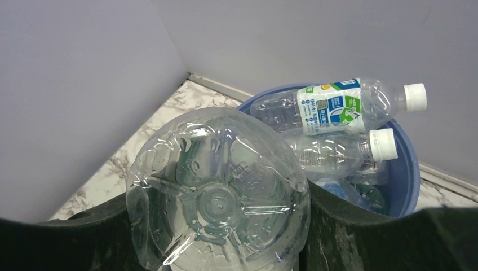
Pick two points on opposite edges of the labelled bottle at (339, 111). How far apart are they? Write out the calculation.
Physical size ≈ 5.3 cm
Opposite edges: (334, 83), (343, 129)
Apparent size = √((343 − 334)² + (129 − 83)²) = 47 px
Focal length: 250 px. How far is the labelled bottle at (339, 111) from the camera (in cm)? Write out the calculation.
Depth = focal length × physical size / apparent size = 250 × 5.3 / 47 = 28.2 cm
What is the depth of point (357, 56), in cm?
42.9
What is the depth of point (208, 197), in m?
0.08
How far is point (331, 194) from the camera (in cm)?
9.4
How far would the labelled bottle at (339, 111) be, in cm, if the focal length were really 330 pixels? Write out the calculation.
Depth = focal length × physical size / apparent size = 330 × 5.3 / 47 = 37.2 cm
